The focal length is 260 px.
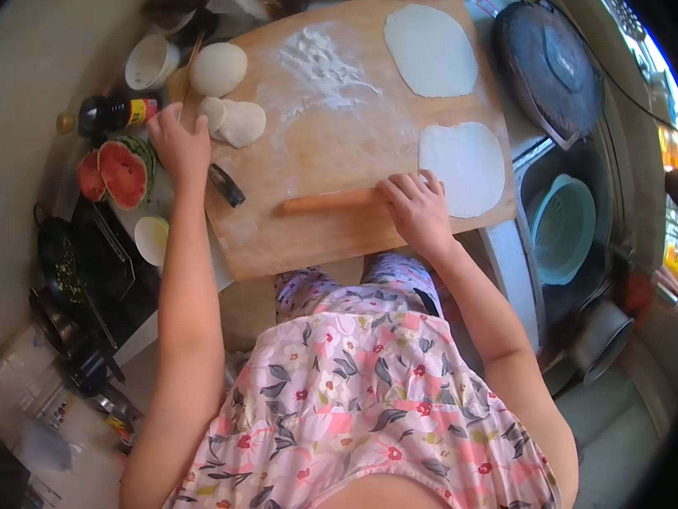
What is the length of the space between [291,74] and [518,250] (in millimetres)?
562

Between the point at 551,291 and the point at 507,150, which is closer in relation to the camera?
the point at 507,150

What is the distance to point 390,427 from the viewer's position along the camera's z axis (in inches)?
7.08

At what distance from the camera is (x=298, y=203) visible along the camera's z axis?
1.326ft

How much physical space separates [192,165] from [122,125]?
23.8 cm

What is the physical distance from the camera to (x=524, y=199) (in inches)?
21.89

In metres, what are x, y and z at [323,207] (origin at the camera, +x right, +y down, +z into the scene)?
(-0.024, -0.073, 0.406)

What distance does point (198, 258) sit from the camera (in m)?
0.284

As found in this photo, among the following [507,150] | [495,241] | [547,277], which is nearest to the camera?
[507,150]

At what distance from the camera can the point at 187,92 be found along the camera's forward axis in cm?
33.9

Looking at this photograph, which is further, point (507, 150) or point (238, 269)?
point (238, 269)

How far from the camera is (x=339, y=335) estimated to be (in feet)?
0.896

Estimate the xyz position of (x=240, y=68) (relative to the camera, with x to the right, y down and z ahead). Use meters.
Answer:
(-0.148, -0.295, 0.313)

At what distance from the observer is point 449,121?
0.363 meters

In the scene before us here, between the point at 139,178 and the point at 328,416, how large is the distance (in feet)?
1.605

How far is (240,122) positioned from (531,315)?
78.8cm

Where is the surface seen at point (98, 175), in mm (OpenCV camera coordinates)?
(-535, -179, 376)

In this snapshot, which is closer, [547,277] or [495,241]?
[495,241]

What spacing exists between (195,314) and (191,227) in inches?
4.16

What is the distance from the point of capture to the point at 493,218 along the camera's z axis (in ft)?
1.370

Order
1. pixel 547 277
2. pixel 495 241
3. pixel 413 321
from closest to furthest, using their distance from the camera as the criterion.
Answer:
pixel 413 321 → pixel 495 241 → pixel 547 277

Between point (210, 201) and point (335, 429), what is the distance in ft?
1.417

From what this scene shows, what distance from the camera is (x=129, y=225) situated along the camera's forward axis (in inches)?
19.41
